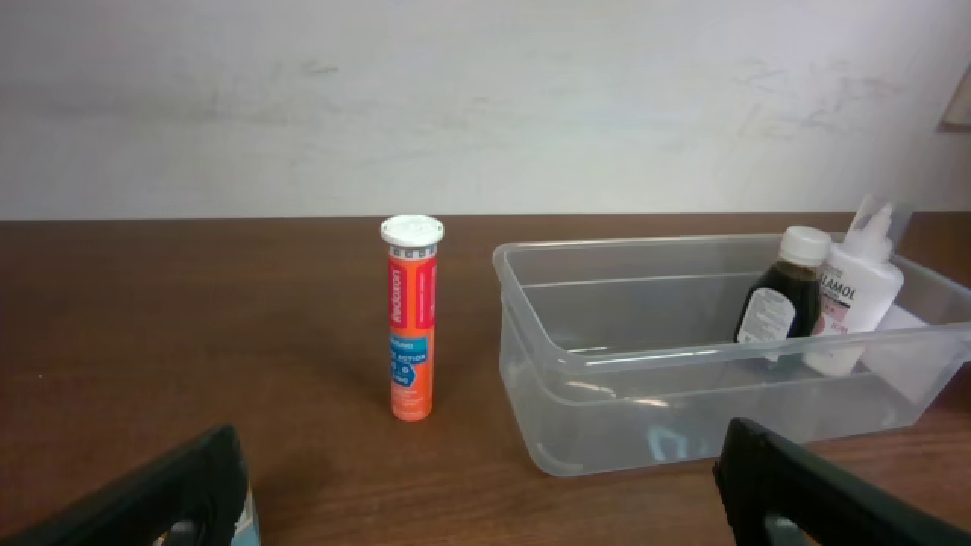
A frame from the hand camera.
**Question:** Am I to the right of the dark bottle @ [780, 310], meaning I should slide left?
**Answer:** No

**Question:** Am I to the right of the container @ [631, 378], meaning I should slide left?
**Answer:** No

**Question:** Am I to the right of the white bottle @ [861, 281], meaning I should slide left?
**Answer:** No

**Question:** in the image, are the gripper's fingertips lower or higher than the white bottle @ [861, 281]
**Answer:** In the image, the gripper's fingertips appear lower than the white bottle @ [861, 281].

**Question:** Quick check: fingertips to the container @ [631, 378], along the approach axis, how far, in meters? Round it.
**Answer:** 0.14 m.

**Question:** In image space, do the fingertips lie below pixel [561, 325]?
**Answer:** Yes.

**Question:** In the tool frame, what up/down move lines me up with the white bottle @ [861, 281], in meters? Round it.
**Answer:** It's 0.09 m down.

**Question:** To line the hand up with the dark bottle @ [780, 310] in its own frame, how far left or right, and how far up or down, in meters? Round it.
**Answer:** Move 0.22 m right and 0.11 m down.

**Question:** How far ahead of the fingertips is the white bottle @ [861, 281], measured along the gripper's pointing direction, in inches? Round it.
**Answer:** The white bottle @ [861, 281] is 10 in ahead.

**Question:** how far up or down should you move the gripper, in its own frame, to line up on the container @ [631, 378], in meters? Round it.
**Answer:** Move the gripper 0.09 m down.

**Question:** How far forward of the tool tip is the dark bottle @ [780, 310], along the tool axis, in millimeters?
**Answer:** I'd say 249 mm.

